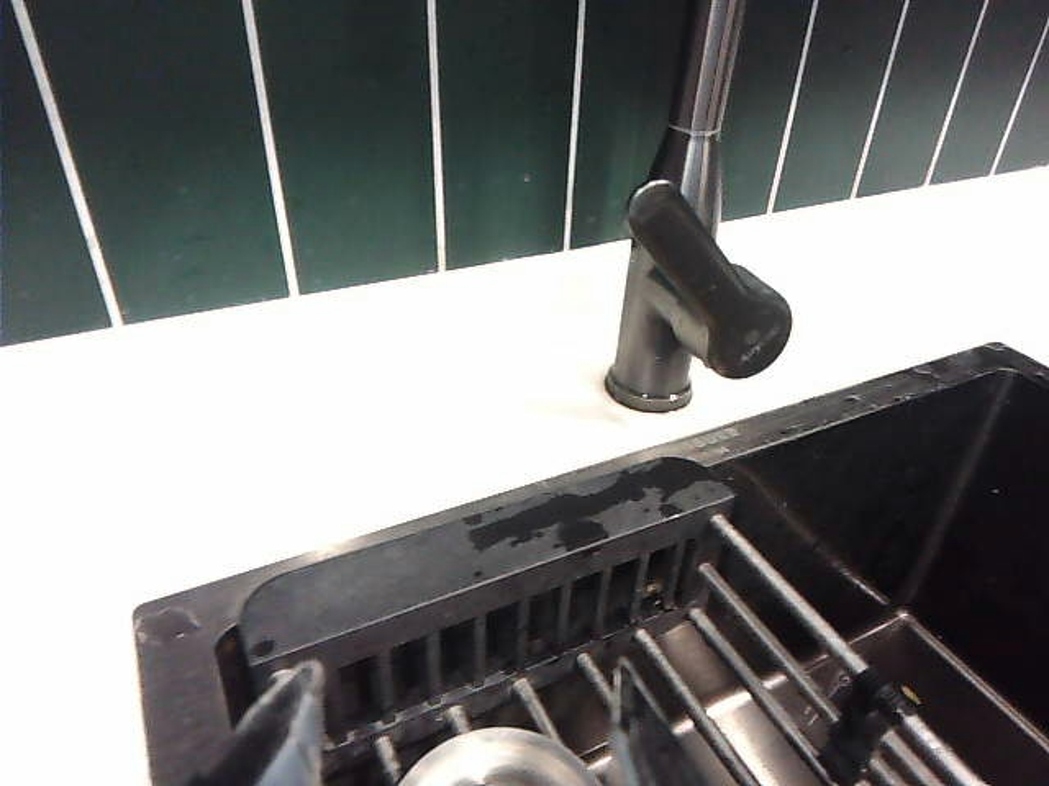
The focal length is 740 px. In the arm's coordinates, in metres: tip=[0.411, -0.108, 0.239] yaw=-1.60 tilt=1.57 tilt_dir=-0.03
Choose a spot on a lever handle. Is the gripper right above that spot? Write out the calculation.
Lever handle: pixel (744, 315)
Where the gripper would land: below the image
Gap right in the image ≈ 0.093 m
Gap up in the image ≈ 0.223 m
Image right, in the arm's axes = (cos(yaw), sin(yaw)) = (cos(-1.60), sin(-1.60)) = (-0.029, -1.000)
Image up, in the arm's axes = (-sin(yaw), cos(yaw)) = (1.000, -0.029)
Move = gap right · image right + gap up · image up = 0.093 · (-0.029, -1.000) + 0.223 · (1.000, -0.029) = (0.220, -0.099) m
Goal = tip + move = (0.411, -0.108) + (0.220, -0.099) = (0.631, -0.207) m
Distance to move = √(0.220² + (-0.099)²) = 0.241 m
Lined up (within 0.02 m)? 0.241 ≥ 0.02, so no
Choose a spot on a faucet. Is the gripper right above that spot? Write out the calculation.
Faucet: pixel (697, 303)
Where the gripper would land: below the image
Gap right in the image ≈ 0.072 m
Gap up in the image ≈ 0.220 m
Image right, in the arm's axes = (cos(yaw), sin(yaw)) = (cos(-1.60), sin(-1.60)) = (-0.029, -1.000)
Image up, in the arm's axes = (-sin(yaw), cos(yaw)) = (1.000, -0.029)
Move = gap right · image right + gap up · image up = 0.072 · (-0.029, -1.000) + 0.220 · (1.000, -0.029) = (0.218, -0.078) m
Goal = tip + move = (0.411, -0.108) + (0.218, -0.078) = (0.629, -0.186) m
Distance to move = √(0.218² + (-0.078)²) = 0.232 m
Lined up (within 0.02 m)? 0.232 ≥ 0.02, so no
